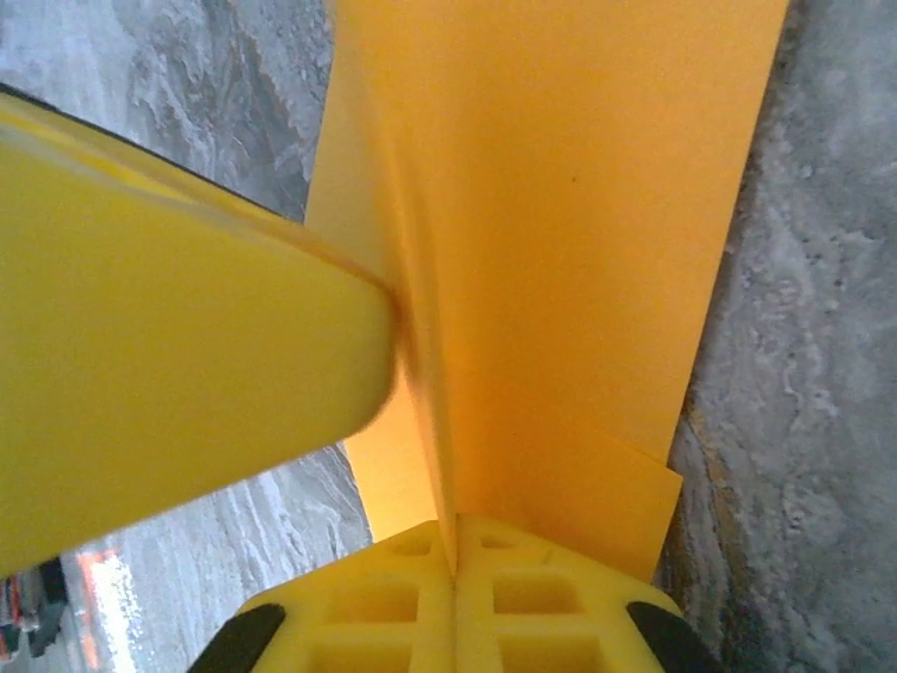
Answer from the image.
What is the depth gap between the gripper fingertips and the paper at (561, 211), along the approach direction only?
1.4 cm

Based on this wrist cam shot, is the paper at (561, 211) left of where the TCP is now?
No

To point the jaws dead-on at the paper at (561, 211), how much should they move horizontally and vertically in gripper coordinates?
Right: 1.6 cm, up: 5.4 cm

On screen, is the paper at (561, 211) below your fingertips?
No

